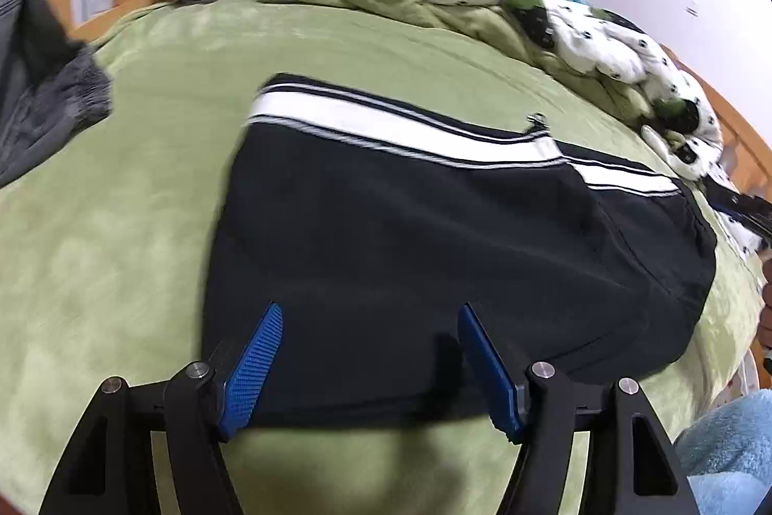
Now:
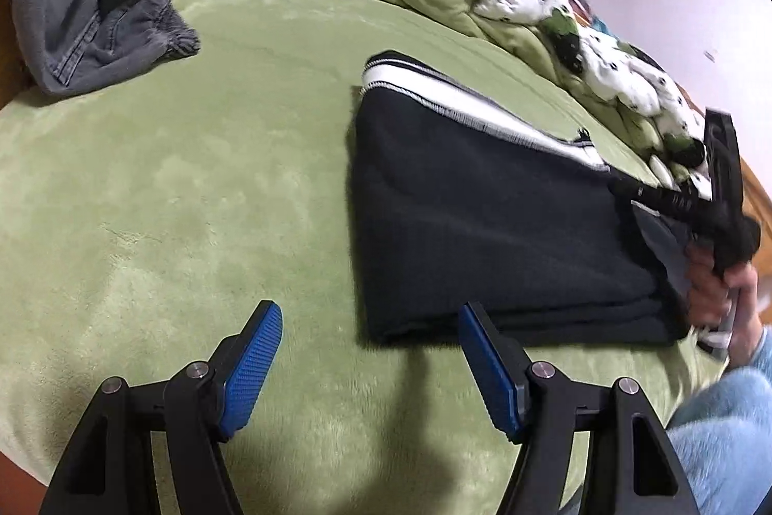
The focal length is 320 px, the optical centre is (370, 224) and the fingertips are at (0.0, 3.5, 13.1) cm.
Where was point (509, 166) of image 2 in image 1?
[427, 180]
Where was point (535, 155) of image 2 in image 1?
[455, 165]
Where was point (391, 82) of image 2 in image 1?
[271, 113]
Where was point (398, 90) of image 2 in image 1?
[277, 121]
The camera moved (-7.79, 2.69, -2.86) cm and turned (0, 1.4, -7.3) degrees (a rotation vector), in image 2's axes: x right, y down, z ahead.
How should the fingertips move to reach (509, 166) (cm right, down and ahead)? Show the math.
Same point in image 1: (427, 180)
Lens distortion: too large to triangulate
Estimated depth ≈ 23.3 cm
Right of the camera ≈ 11.1 cm
Down from the camera ≈ -4.6 cm
Offset = (right, down, depth) - fingertips = (11.1, -4.6, 23.3) - (0.0, 3.5, 13.1) = (11.1, -8.1, 10.2) cm
Would the fingertips close on that exact spot? no
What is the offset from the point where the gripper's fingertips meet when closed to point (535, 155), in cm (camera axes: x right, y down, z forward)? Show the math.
Same point in image 1: (455, 165)
Lens distortion: too large to triangulate
Estimated depth ≈ 25.1 cm
Right of the camera ≈ 14.6 cm
Down from the camera ≈ -6.1 cm
Offset = (right, down, depth) - fingertips = (14.6, -6.1, 25.1) - (0.0, 3.5, 13.1) = (14.6, -9.6, 12.0) cm
Would the fingertips close on that exact spot? no
